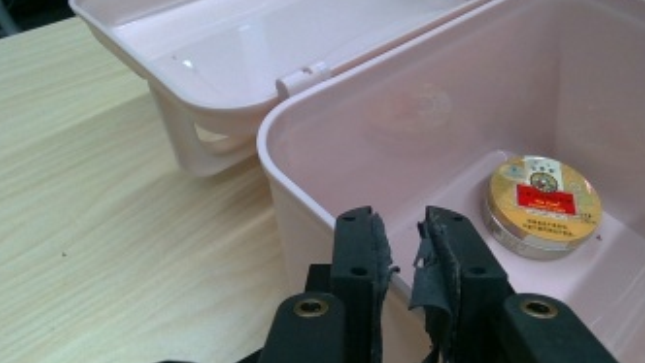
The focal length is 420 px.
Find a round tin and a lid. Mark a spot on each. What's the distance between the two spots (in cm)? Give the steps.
Round tin: pixel (543, 202), depth ≈ 26.1 cm
Lid: pixel (237, 47), depth ≈ 23.9 cm
Gap in the image plane ≈ 20.2 cm
Depth gap = 26.1 - 23.9 = 2.2 cm
Distance = sqrt(gap in the image plane^2 + depth gap^2) = sqrt(20.2^2 + 2.2^2) = 20.3 cm
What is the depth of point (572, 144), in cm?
28.6
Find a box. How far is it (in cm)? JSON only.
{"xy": [585, 78], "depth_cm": 25.5}
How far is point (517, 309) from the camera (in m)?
0.071
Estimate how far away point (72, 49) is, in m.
0.373
